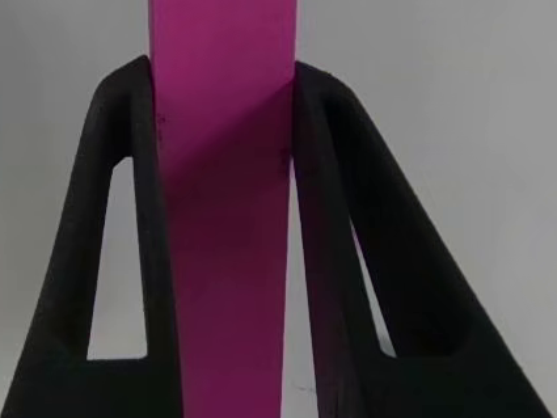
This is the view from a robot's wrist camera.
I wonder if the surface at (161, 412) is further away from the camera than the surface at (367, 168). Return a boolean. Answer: False
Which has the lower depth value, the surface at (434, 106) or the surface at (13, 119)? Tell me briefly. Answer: Should be the surface at (13, 119).
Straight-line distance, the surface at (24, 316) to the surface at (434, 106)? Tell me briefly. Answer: Straight line: 13.9 cm.
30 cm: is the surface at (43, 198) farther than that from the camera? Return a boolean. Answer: False
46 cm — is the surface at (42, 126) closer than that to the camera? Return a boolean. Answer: True
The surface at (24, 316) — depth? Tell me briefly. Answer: 20.7 cm.
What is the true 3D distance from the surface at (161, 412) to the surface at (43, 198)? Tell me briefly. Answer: Approximately 14.5 cm.
